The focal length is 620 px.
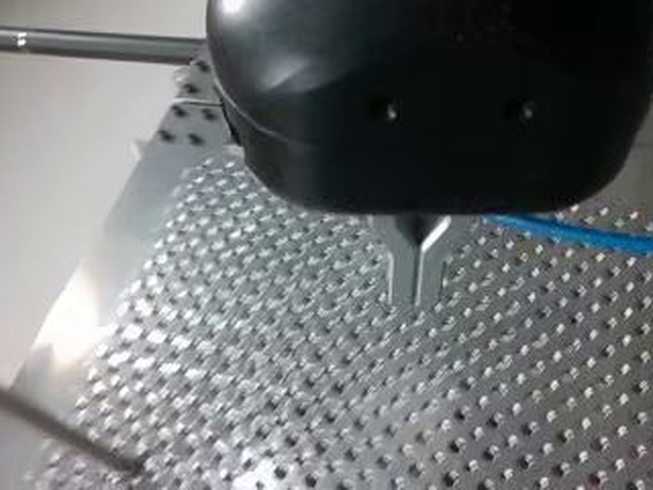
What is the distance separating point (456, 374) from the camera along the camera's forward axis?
391mm

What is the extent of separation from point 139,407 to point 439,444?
201mm

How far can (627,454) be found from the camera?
0.343 m

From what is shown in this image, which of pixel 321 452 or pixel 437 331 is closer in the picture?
pixel 321 452

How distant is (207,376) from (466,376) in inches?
6.85

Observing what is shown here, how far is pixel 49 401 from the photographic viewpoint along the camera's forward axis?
440mm

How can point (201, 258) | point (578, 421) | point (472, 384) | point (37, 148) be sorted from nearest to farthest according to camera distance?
point (578, 421)
point (472, 384)
point (201, 258)
point (37, 148)

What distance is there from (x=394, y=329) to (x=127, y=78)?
65.31 inches

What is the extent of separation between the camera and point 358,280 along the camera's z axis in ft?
1.458

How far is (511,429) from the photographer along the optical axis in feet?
1.195

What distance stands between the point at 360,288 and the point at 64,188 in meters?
1.380

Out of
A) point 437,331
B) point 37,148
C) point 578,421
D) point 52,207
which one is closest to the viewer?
point 578,421

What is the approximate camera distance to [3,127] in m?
1.809

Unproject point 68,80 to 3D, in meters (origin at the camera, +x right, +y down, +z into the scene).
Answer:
(-0.752, -0.479, 1.893)

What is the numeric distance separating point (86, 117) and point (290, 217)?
58.20 inches

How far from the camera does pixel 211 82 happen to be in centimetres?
59.9

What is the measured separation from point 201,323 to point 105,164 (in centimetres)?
133.3

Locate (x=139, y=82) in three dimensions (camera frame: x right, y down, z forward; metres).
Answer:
(-0.531, -0.463, 1.836)

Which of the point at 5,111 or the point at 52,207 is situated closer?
the point at 52,207

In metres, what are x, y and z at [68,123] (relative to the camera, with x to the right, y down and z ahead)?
(-0.708, -0.333, 1.778)

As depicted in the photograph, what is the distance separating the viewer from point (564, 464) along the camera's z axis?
1.134 ft

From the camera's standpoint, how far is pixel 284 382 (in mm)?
412

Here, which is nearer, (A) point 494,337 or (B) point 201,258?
(A) point 494,337
